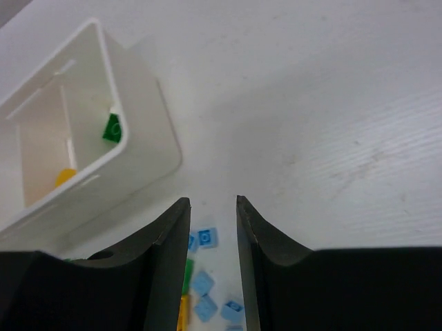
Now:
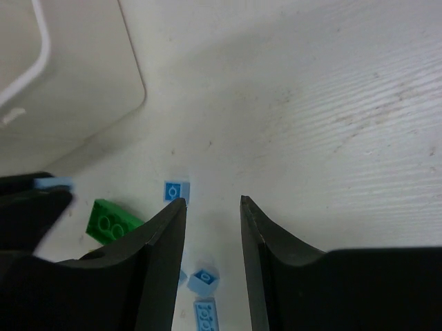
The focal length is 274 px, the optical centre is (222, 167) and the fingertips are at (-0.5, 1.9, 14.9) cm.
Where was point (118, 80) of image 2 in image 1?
[164, 150]
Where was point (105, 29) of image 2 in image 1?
[154, 112]
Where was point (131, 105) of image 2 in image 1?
[170, 166]
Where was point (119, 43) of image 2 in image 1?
[162, 120]
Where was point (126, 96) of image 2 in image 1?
[167, 160]
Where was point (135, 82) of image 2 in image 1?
[173, 149]
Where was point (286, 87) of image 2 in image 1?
[291, 152]
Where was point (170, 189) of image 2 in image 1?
[202, 235]
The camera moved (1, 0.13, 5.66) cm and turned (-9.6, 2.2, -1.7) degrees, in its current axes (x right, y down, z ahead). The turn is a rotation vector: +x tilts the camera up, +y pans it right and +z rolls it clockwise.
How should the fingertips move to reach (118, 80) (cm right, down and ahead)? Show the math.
In image 1: (164, 150)
Lens distortion: small
Without the rotation = (164, 150) rotated by (9.6, -2.2, 1.7) degrees = (152, 101)
Parallax in x = 152 - 118 = 34 px
Pixels from centre = 152 - 222 = -70 px
Depth = (focal length * move right - pixels from centre * move ahead) / parallax = (274 * 1 - (-70) * 5.66) / 34 = (274 - (-396.2)) / 34 = 670.2 / 34 = 19.7 cm
Right of the camera = (x - centre x) * depth / focal length = (118 - 222) * 19.7 / 274 = -7.5 cm
Down from the camera = (y - centre y) * depth / focal length = (80 - 167) * 19.7 / 274 = -6.3 cm
From the fingertips = (right, down, depth) - fingertips = (-7.5, -6.3, 19.7) - (-0.5, 1.9, 14.9) = (-7.0, -8.2, 4.8) cm
Between the fingers? no
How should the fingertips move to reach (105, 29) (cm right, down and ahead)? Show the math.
In image 1: (154, 112)
Lens distortion: small
Without the rotation = (154, 112) rotated by (9.6, -2.2, 1.7) degrees = (141, 59)
Parallax in x = 141 - 105 = 36 px
Pixels from centre = 141 - 222 = -81 px
Depth = (focal length * move right - pixels from centre * move ahead) / parallax = (274 * 1 - (-81) * 5.66) / 36 = (274 - (-458.46)) / 36 = 732.46 / 36 = 20.3 cm
Right of the camera ~ -8.8 cm
Down from the camera ~ -10.3 cm
From the fingertips = (right, down, depth) - fingertips = (-8.8, -10.3, 20.3) - (-0.5, 1.9, 14.9) = (-8.3, -12.2, 5.4) cm
Between the fingers? no
